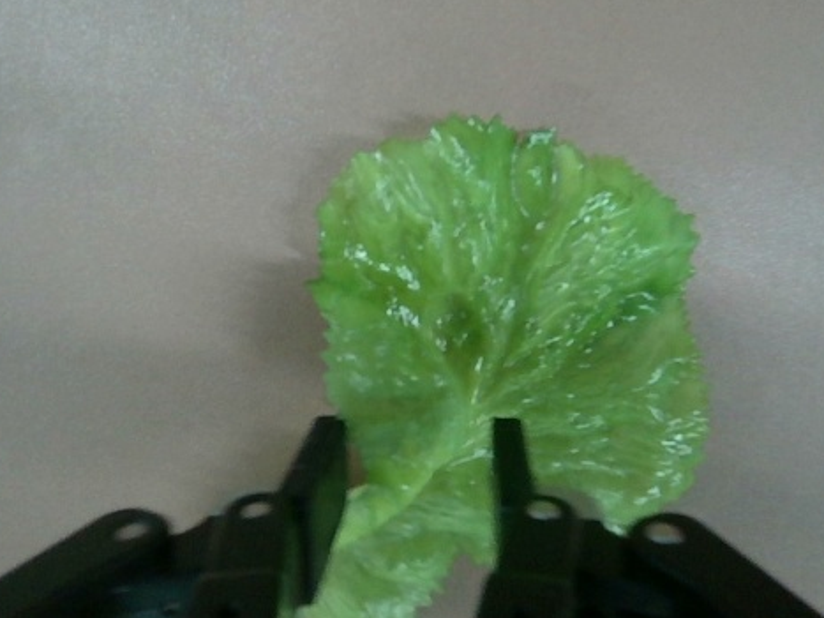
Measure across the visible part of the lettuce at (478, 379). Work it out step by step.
Real size ≈ 10.6 cm
Edges: (326, 375), (707, 387)
Size in the image = √((707 − 326)² + (387 − 375)²) = 381 px
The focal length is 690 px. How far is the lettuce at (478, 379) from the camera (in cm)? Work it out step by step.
Depth = focal length × real size / size in the image = 690 × 10.6 / 381 = 19.2 cm
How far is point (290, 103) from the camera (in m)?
0.19
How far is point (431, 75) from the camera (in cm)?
19.2
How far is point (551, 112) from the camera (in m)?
0.20
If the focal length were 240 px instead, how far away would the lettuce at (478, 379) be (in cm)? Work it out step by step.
Depth = focal length × real size / size in the image = 240 × 10.6 / 381 = 6.7 cm
